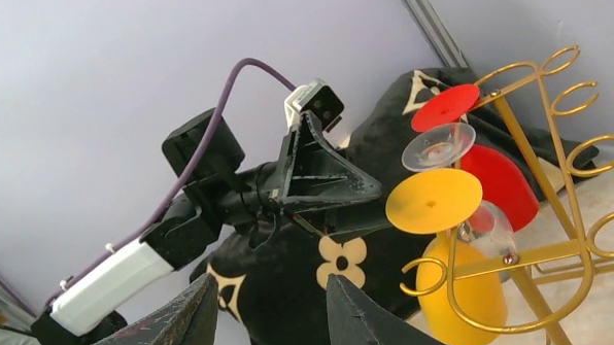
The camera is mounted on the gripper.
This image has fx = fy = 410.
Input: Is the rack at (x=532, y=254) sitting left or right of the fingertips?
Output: right
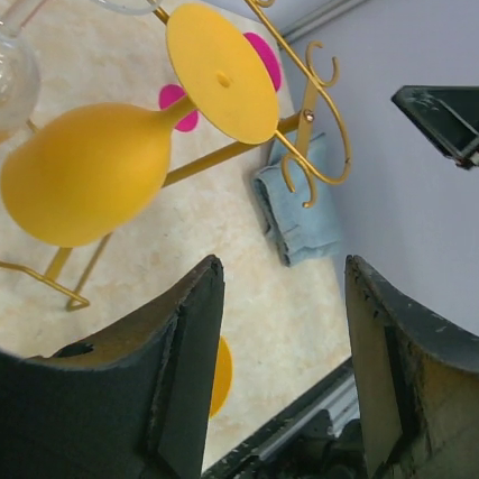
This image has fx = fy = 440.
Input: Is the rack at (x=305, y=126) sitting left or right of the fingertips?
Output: right
